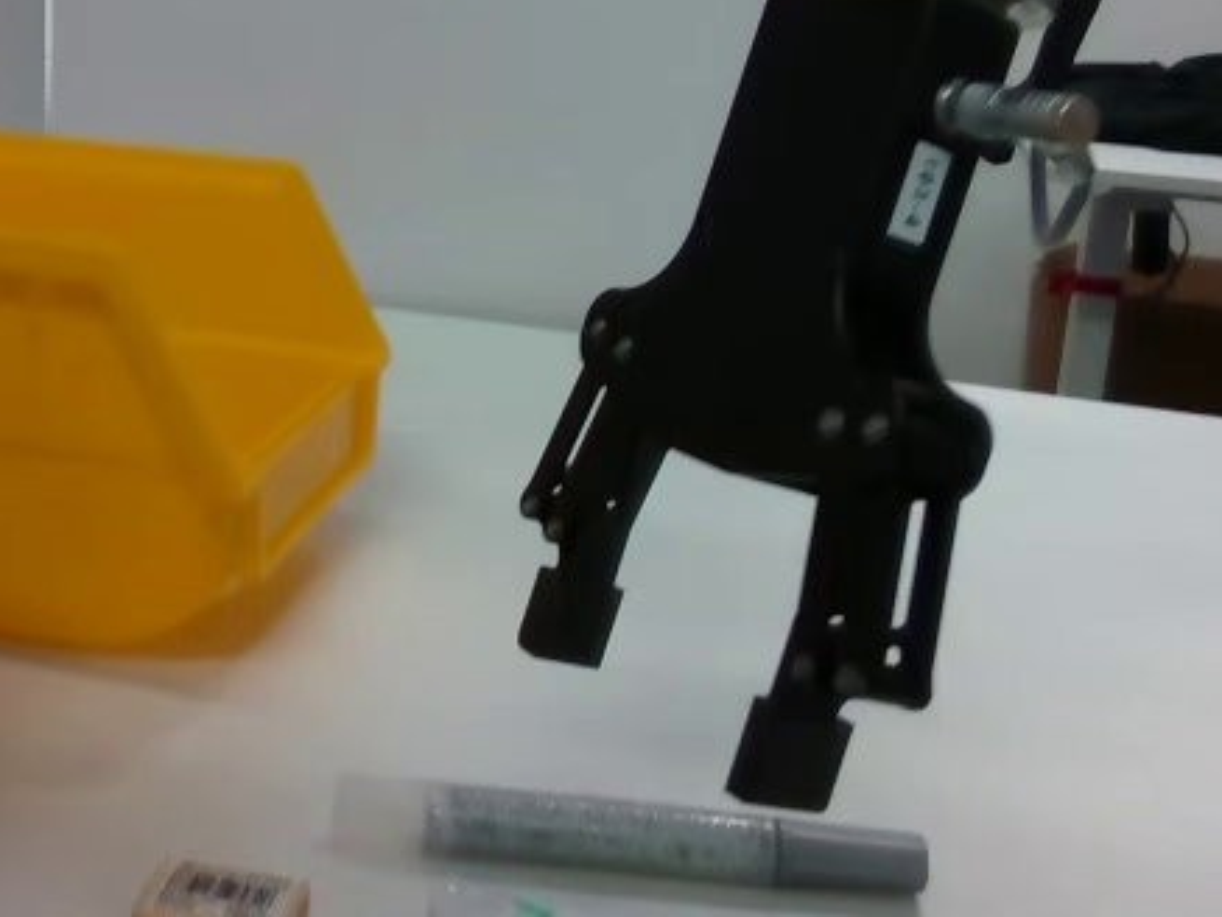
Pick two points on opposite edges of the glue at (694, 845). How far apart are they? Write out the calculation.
Real size ≈ 12.9 cm
Endpoints: (335, 811), (925, 867)
Size in the image = sqrt((925 - 335)^2 + (867 - 811)^2) = 593 px
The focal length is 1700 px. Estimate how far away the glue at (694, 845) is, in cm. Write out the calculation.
Distance from the camera = focal length * real size / size in the image = 1700 * 12.9 / 593 = 37.0 cm
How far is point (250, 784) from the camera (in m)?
0.40
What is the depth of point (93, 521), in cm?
44.6
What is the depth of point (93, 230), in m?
0.56
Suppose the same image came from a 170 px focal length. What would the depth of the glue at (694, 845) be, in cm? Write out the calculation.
Distance from the camera = focal length * real size / size in the image = 170 * 12.9 / 593 = 3.7 cm
